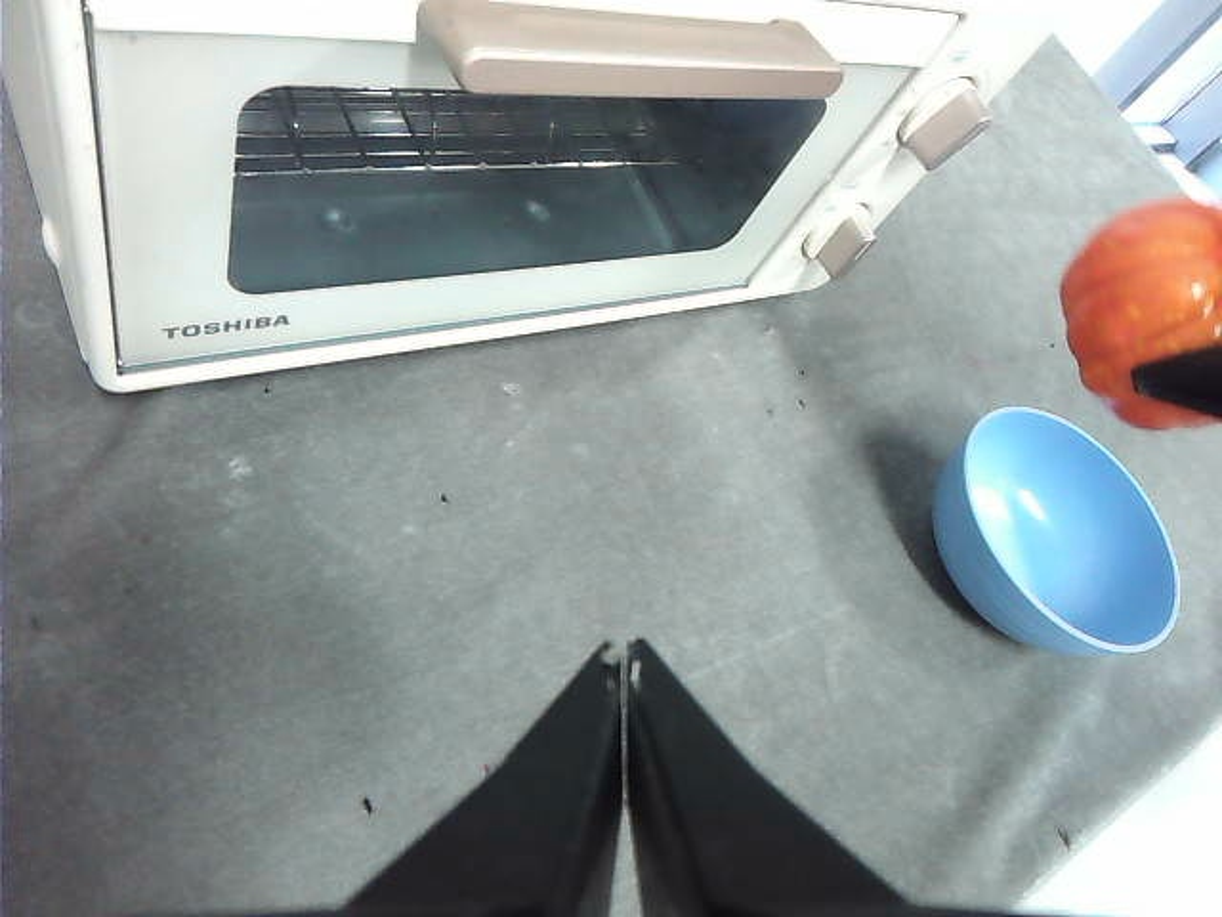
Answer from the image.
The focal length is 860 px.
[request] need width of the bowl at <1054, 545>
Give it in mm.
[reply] Around 128mm, I'd say.
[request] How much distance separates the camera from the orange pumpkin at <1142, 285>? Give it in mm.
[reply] The depth is 297mm.
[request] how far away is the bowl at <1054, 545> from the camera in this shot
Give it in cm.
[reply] The camera is 49.7cm from the bowl at <1054, 545>.
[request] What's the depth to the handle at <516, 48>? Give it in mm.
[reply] About 222mm.
